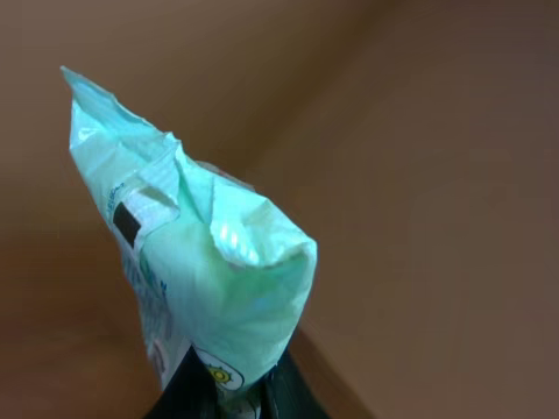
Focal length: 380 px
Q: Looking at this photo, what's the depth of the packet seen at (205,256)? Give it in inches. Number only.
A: 2.6
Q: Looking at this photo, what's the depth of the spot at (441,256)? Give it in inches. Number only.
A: 20.2
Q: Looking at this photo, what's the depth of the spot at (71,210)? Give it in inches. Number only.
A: 14.2
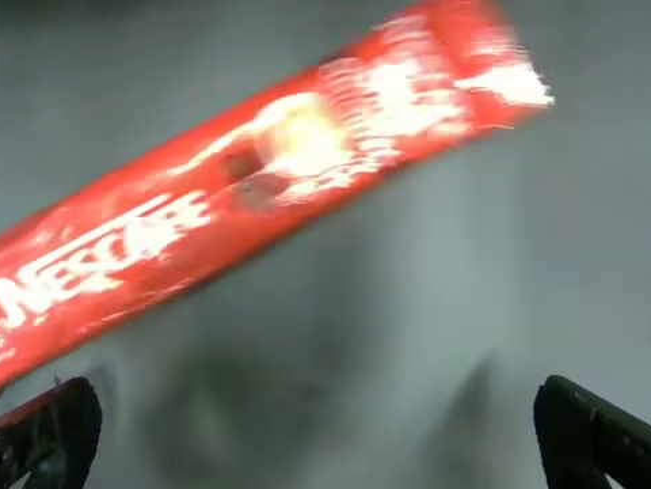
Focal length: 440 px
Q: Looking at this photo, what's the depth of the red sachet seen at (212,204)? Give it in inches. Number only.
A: 3.6
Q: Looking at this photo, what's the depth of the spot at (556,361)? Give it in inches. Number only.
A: 4.8
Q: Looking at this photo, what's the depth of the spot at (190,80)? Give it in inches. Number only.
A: 3.9
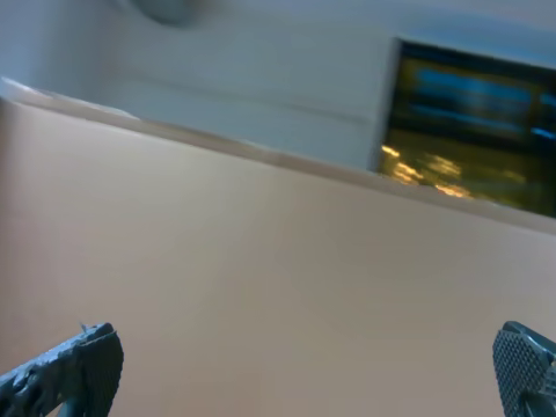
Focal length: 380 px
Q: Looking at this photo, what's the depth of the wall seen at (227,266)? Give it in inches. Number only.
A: 29.8
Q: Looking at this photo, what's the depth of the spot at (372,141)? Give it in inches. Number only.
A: 102.5
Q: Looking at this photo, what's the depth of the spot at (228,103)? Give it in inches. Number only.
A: 107.8
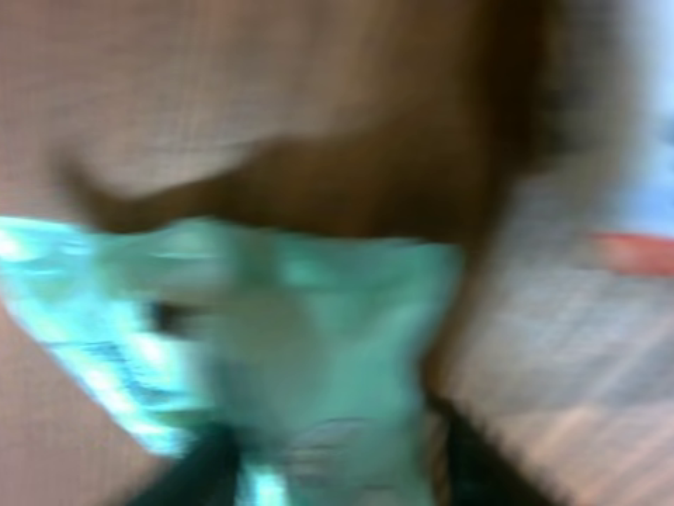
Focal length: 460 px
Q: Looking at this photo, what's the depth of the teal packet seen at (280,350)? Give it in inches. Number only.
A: 3.1
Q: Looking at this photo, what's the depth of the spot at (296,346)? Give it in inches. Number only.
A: 3.1
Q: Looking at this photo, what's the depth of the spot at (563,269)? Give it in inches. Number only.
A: 3.1
